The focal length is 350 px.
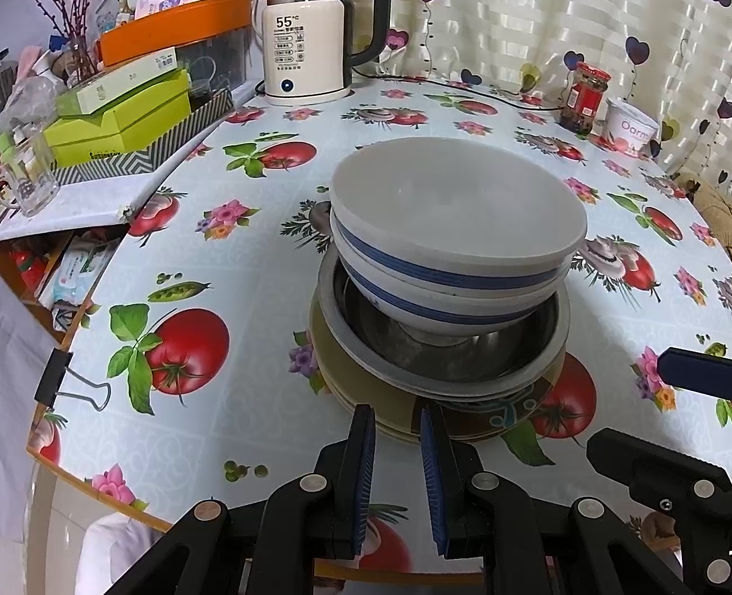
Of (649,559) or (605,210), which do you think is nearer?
(649,559)

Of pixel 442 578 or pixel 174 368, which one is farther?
pixel 174 368

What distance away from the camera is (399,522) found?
147 mm

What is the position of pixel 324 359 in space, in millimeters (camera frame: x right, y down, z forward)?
(-22, 33, 182)

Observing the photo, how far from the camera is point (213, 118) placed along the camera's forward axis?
1.525 ft

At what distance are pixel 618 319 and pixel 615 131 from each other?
47.1 cm

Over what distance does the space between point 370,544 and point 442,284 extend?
130 millimetres

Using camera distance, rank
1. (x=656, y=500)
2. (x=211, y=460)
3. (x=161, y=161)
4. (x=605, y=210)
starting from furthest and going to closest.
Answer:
(x=161, y=161), (x=605, y=210), (x=211, y=460), (x=656, y=500)

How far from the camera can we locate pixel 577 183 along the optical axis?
36.1 cm

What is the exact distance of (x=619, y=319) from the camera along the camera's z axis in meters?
0.227

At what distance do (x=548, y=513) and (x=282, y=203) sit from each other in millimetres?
306

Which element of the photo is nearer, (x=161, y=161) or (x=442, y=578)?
(x=442, y=578)

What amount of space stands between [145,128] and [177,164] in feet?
0.261

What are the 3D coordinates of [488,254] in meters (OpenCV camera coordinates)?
(0.037, -0.013, 0.100)

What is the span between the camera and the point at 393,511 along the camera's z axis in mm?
150

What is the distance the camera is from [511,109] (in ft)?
1.729

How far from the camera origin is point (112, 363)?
0.203m

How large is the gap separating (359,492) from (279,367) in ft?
0.460

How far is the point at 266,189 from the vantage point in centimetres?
32.2

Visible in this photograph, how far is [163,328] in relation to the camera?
0.727ft

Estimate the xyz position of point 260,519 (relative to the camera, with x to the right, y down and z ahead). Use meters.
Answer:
(-0.027, 0.052, 0.068)

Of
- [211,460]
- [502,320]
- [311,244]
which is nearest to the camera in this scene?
[502,320]

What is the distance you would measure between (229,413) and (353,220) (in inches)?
5.47
